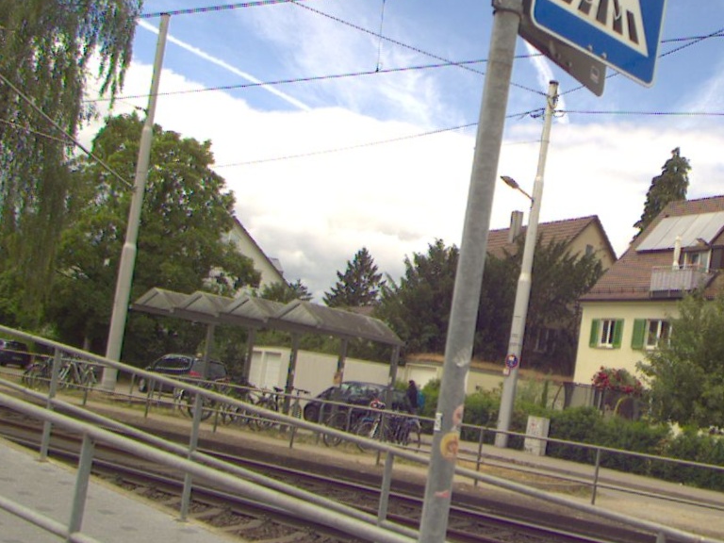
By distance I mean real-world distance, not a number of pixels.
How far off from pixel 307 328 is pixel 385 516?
341 inches

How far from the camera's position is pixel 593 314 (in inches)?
1630

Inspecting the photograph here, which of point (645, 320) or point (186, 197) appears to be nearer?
point (645, 320)

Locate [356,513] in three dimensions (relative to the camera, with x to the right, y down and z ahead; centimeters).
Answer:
(-6, 289, 1145)

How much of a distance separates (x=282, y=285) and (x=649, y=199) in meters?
24.9

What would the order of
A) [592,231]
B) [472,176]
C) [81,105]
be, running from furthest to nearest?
[592,231], [81,105], [472,176]

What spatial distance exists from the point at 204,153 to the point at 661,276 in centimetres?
2472

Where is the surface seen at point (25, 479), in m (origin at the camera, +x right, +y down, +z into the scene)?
(-2.44, 1.49, 7.13)

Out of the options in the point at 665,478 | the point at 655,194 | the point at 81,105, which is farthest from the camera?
the point at 655,194

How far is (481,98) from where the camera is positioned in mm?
2613

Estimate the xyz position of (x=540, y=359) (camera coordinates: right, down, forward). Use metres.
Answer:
(9.24, 4.31, 46.92)

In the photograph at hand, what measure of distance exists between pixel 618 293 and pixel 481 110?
1541 inches

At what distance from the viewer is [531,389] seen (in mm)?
37946

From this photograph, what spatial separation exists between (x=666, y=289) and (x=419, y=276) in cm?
1224

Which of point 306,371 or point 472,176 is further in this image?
point 306,371

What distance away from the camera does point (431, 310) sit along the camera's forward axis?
142 ft

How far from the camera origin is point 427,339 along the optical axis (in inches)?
1667

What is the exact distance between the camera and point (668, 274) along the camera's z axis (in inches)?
1436

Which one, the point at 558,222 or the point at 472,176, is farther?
the point at 558,222

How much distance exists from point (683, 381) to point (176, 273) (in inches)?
1042

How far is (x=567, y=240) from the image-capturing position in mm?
46258

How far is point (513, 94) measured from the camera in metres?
2.73

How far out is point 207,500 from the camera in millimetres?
10591
